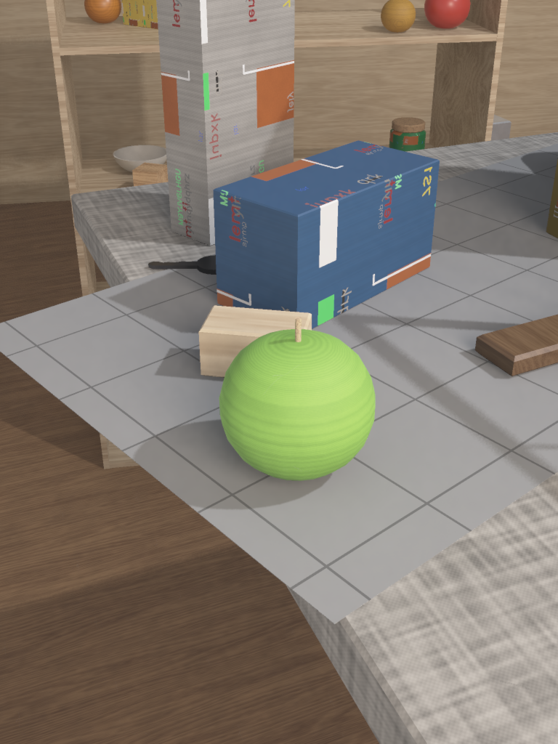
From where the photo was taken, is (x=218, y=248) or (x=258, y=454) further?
(x=218, y=248)

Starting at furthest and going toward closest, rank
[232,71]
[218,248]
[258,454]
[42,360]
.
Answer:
[232,71] → [218,248] → [42,360] → [258,454]

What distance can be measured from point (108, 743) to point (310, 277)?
107.2cm

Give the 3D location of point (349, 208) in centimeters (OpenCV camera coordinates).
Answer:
(3.9, -8.9, 48.5)

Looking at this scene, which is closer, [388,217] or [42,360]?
[42,360]

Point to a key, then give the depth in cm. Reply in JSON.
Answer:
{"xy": [199, 264], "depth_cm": 56.8}

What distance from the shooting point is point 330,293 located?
1.640ft

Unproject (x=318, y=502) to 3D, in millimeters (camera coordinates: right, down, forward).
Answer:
(16, 54, 367)

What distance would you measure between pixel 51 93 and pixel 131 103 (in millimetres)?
282

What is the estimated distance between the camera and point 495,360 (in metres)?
0.46

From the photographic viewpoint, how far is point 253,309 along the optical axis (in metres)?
0.46

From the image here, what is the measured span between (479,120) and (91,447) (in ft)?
3.50

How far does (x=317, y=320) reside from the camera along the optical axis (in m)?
0.50

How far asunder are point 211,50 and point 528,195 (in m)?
0.28

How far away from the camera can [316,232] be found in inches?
18.53

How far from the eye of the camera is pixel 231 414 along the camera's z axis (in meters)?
0.36

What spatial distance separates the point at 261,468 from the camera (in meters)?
0.36

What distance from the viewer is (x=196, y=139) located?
0.57 metres
